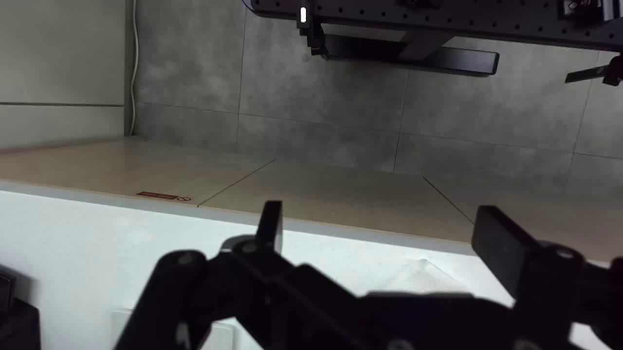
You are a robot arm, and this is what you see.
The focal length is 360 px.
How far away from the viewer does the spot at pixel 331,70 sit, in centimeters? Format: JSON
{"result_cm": 129.7}
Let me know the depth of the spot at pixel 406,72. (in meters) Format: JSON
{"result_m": 1.270}
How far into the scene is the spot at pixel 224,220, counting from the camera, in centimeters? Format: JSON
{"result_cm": 49.6}
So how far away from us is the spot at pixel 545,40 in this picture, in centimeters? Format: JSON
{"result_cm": 50.2}
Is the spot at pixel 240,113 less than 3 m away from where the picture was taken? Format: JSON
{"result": true}
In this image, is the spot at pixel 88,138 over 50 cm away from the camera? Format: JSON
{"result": true}
